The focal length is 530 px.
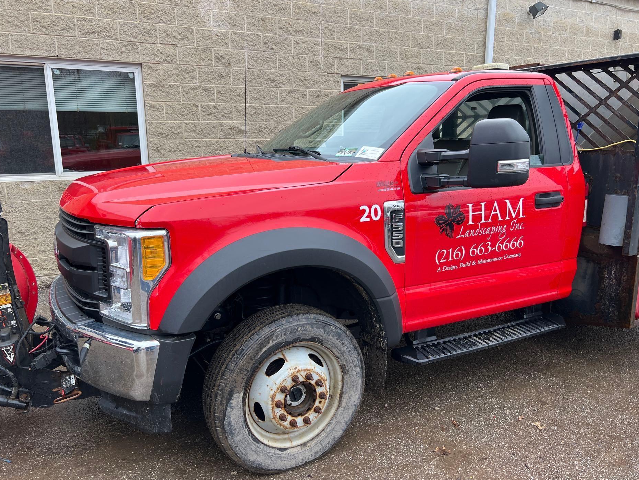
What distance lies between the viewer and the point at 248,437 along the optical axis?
2680 mm

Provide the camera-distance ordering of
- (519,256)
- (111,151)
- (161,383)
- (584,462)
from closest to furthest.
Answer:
(161,383), (584,462), (519,256), (111,151)

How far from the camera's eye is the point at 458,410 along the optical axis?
348 cm

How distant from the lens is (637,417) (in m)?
3.40

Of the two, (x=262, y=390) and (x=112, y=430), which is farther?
(x=112, y=430)

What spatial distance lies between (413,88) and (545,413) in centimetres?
227

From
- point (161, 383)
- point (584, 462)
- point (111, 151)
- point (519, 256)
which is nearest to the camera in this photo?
point (161, 383)

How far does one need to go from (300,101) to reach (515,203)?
474 centimetres

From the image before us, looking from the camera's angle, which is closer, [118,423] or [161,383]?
[161,383]

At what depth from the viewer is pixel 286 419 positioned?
276cm

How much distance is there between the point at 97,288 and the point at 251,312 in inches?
34.9

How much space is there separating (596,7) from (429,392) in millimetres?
9422

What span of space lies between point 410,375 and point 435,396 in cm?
36

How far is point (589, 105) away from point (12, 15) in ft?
19.5

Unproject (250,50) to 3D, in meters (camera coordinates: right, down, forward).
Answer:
(-0.92, -2.53, 7.07)

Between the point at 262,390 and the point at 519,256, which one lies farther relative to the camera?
the point at 519,256

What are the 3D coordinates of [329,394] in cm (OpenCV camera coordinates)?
(5, 85, 290)

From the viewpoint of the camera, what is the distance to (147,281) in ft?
7.80

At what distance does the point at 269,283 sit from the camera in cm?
302

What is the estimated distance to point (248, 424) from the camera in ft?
8.82

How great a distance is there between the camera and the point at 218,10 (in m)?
6.81

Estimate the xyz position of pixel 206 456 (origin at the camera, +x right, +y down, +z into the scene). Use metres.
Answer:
(-0.64, 1.23, 2.98)

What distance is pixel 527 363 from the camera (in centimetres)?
421
